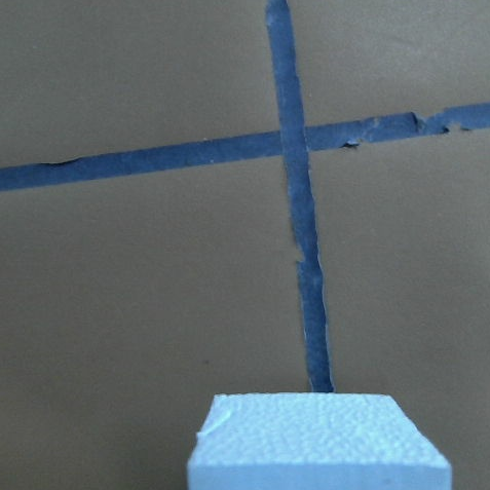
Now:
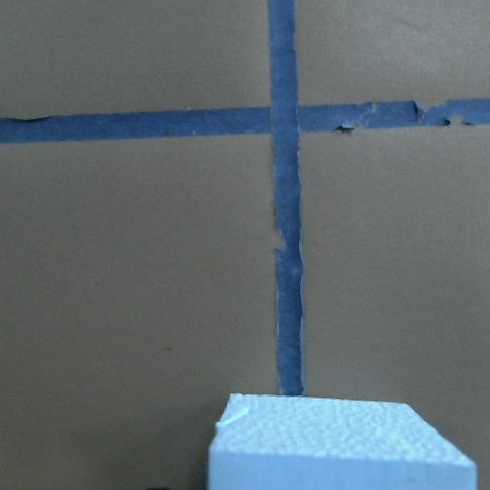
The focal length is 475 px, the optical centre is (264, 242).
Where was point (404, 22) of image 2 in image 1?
[397, 39]
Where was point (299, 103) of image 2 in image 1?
[306, 124]
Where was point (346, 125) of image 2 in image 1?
[352, 141]
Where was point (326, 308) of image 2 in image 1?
[348, 313]
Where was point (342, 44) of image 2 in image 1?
[341, 66]
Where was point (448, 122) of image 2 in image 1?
[447, 130]
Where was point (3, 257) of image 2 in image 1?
[49, 290]
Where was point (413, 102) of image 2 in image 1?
[412, 113]
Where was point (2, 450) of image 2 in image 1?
[64, 466]
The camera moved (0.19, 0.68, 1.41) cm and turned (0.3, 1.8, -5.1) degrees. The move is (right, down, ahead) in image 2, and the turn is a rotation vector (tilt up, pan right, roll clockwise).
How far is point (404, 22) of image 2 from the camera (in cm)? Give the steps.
In image 1: (397, 39)
Lens distortion: small
Corrected for the turn = (397, 39) rotated by (-0.3, -1.8, 5.1) degrees = (398, 56)
Shift in y = 56 − 22 = 34 px
Pixels from centre = 56 − 242 = -186 px
Depth = (focal length × move down − pixels from centre × move ahead) / shift = (475 × 0.68 − (-186) × 1.41) / 34 = (323 − (-262.26)) / 34 = 585.26 / 34 = 17.2 cm
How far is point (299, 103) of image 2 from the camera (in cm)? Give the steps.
In image 1: (306, 124)
Lens distortion: small
Corrected for the turn = (306, 124) rotated by (-0.3, -1.8, 5.1) degrees = (301, 130)
Shift in y = 130 − 103 = 27 px
Pixels from centre = 130 − 242 = -112 px
Depth = (focal length × move down − pixels from centre × move ahead) / shift = (475 × 0.68 − (-112) × 1.41) / 27 = (323 − (-157.92)) / 27 = 480.92 / 27 = 17.8 cm
